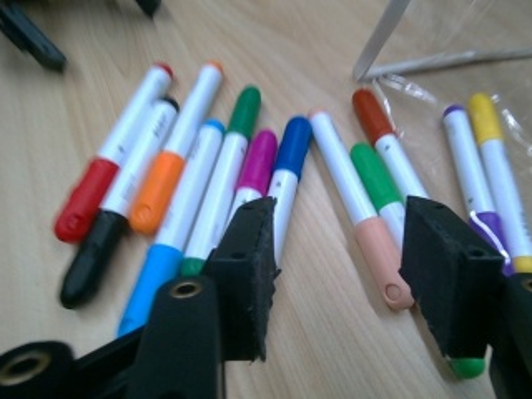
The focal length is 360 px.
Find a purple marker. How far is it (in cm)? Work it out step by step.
Pixel: (253, 178)
Opposite edges: (239, 174), (268, 182)
Span in the image = sqrt((268 - 239)**2 + (182 - 174)**2) = 30 px
Actual span ~ 1.7 cm
Distance from the camera = focal length * actual span / span in the image = 360 * 1.7 / 30 = 20.4 cm
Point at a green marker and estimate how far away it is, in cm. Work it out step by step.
Pixel: (374, 173)
Opposite edges: (371, 200), (396, 188)
Span in the image = sqrt((396 - 371)**2 + (200 - 188)**2) = 28 px
Actual span ~ 1.6 cm
Distance from the camera = focal length * actual span / span in the image = 360 * 1.6 / 28 = 20.6 cm
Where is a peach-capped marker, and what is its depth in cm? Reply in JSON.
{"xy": [374, 238], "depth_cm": 18.2}
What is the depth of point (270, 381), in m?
0.160
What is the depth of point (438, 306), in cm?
8.1
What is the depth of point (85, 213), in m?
0.180
